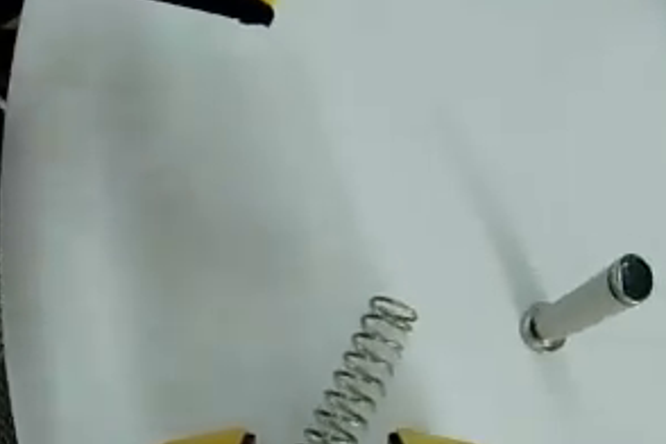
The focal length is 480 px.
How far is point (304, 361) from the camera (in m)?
0.14
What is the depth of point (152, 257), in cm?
16.3
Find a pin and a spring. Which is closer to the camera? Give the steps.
Pin: pixel (585, 302), depth ≈ 10.4 cm
Spring: pixel (356, 372), depth ≈ 14.2 cm
Compare the depths: 10.4 < 14.2
Closer to the camera: pin
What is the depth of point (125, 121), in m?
0.19
